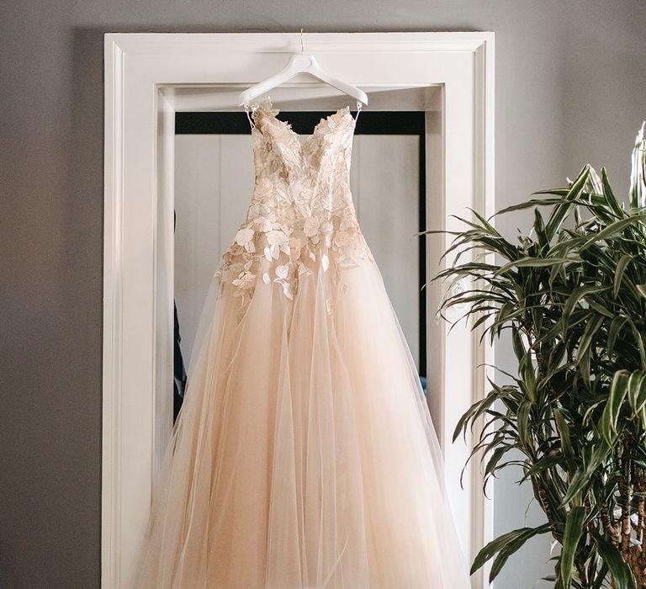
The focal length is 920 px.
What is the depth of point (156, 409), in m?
3.215
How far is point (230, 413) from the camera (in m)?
2.954
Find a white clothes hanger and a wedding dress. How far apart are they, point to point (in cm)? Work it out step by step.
White clothes hanger: at (300, 67), depth ≈ 312.8 cm
Wedding dress: at (300, 405), depth ≈ 293.0 cm
Gap across the image ≈ 112.5 cm
Depth gap = 312.8 - 293.0 = 19.8 cm
Straight-line distance = √(gap across the image² + depth gap²) = √(112.5² + 19.8²) = 114.2 cm
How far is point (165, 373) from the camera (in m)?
3.275
